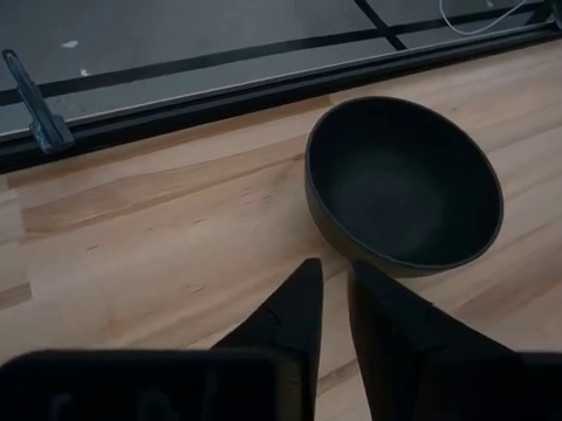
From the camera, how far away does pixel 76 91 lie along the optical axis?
1.474m

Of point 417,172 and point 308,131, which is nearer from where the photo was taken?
point 417,172

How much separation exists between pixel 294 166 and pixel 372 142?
7.4 centimetres

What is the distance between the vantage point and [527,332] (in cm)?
29.6

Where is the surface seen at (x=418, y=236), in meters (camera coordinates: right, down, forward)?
(0.112, 0.021, 0.302)

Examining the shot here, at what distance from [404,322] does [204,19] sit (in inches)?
78.80

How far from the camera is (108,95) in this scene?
149.6 cm

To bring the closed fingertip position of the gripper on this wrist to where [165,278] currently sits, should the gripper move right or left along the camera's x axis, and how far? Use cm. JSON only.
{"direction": "left", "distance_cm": 9.9}

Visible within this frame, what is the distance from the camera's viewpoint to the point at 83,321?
10.04 inches

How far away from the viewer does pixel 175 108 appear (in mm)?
339

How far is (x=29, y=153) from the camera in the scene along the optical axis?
0.987ft

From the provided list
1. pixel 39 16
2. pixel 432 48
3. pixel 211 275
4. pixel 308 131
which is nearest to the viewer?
pixel 211 275

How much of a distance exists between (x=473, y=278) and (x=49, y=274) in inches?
12.89

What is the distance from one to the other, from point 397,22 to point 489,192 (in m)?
2.060

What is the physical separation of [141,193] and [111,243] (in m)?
0.047

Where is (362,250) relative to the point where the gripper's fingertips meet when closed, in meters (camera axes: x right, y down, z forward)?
(0.034, 0.005, 0.124)

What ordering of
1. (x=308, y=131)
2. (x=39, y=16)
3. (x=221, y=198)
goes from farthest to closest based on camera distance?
(x=39, y=16) > (x=308, y=131) > (x=221, y=198)

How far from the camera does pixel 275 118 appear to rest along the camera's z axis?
375mm

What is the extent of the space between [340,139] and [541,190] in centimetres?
24.3

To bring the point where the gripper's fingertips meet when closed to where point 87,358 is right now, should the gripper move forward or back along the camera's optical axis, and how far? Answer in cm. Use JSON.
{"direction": "back", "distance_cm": 7.2}

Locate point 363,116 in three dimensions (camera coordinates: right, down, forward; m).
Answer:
(0.067, -0.077, 0.306)

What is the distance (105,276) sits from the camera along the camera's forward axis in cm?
27.2

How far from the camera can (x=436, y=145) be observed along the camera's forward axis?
1.019 feet

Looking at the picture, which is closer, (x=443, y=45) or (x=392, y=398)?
(x=392, y=398)

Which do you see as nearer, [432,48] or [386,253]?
[386,253]

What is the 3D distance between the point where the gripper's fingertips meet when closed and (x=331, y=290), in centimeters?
18.9

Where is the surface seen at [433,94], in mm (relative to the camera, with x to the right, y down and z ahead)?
(180, -137, 436)
